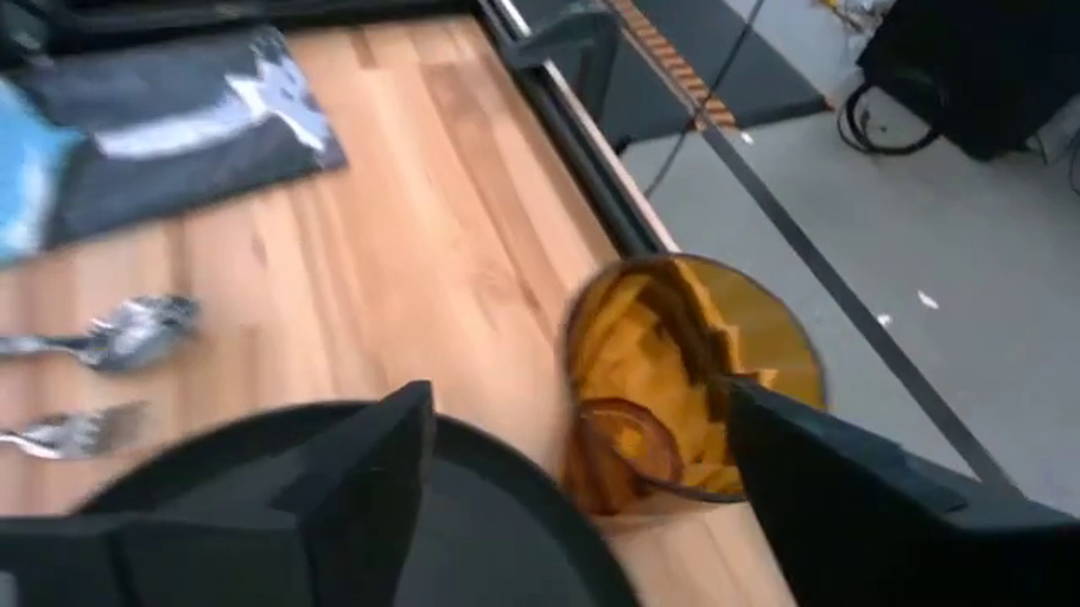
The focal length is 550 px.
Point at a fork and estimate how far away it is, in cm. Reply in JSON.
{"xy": [80, 435], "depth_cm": 24.6}
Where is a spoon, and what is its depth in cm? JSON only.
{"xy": [132, 336], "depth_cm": 26.9}
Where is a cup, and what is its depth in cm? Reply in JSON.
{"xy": [680, 329], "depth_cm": 21.6}
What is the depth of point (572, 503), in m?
0.225
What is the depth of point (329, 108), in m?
0.378
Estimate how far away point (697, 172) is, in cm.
159.4
